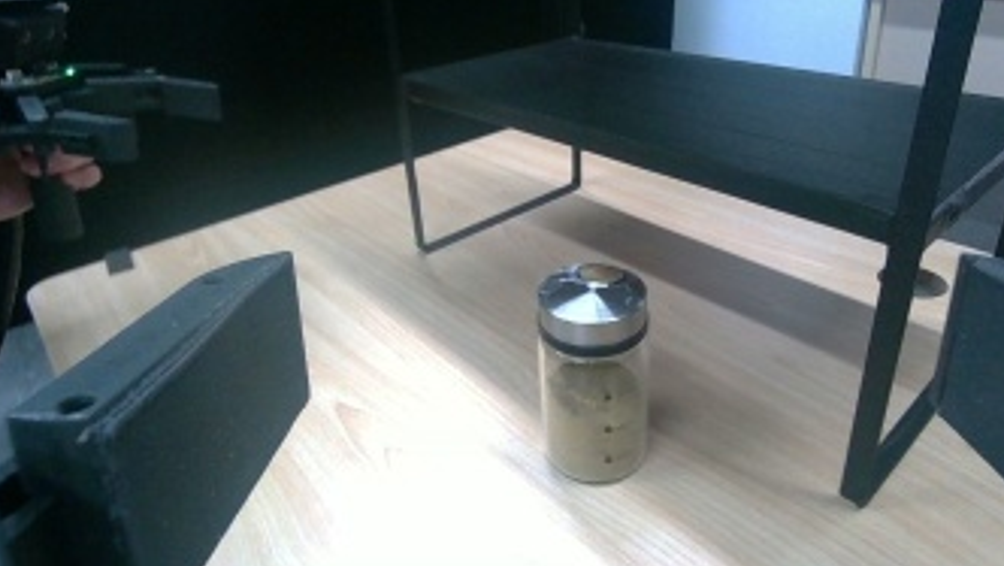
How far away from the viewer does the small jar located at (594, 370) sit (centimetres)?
40.7cm
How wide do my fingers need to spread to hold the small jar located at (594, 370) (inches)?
2.8in
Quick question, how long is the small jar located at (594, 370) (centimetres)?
14.7cm
